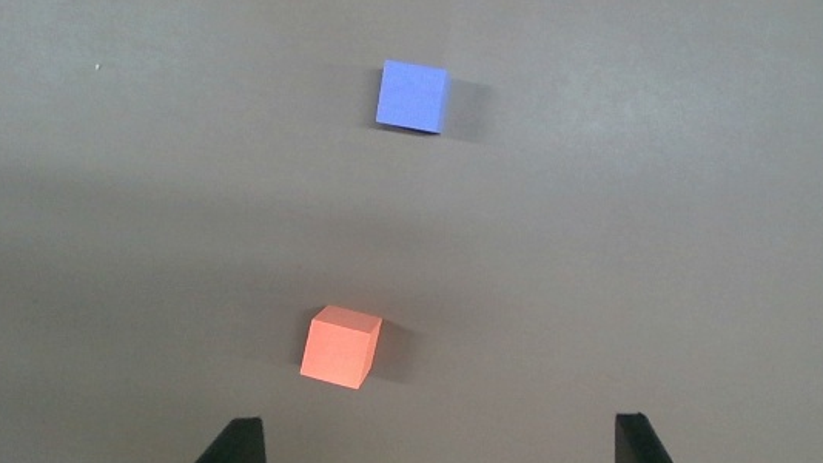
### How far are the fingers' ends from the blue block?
Approx. 442 millimetres

